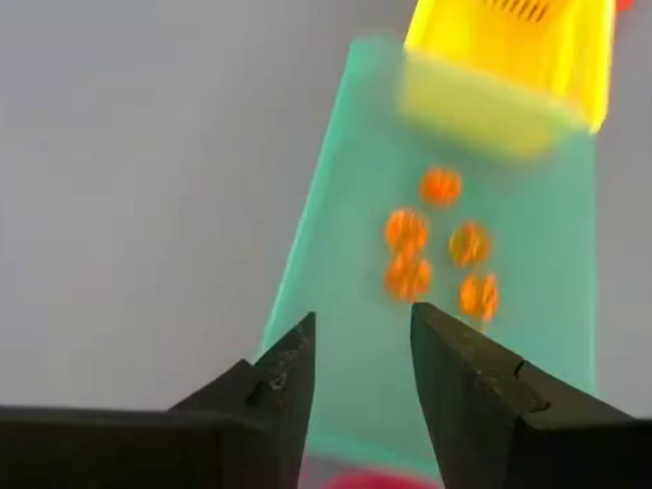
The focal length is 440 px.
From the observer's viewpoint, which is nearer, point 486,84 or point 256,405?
point 256,405

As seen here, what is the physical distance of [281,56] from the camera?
0.277 metres

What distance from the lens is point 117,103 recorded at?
240mm

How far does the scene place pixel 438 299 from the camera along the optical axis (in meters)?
0.239

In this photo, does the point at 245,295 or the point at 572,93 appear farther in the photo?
the point at 572,93

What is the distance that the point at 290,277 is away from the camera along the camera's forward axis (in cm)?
22.7

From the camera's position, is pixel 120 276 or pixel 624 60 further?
pixel 624 60

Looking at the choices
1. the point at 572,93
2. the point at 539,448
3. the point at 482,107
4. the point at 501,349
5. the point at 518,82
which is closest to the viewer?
the point at 539,448

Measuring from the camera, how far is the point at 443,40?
1.018 feet

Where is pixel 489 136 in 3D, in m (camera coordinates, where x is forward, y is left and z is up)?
(0.256, -0.094, 0.062)

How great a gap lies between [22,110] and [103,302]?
115mm

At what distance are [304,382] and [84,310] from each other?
0.157 meters

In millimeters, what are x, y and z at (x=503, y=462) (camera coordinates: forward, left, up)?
(62, -25, -31)

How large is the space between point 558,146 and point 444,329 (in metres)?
0.205

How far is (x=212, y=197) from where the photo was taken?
0.233 metres

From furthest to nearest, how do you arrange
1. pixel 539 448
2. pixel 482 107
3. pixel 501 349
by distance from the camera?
pixel 482 107
pixel 501 349
pixel 539 448

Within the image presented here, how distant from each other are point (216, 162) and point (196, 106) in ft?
0.125

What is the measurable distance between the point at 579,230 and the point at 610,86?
13.5 cm

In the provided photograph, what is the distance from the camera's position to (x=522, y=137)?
0.249 meters

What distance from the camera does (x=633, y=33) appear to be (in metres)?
0.363

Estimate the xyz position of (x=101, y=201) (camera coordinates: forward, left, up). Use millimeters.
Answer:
(219, 114, 22)

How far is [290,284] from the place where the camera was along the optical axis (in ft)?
0.740

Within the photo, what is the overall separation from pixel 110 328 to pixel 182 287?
0.037 meters
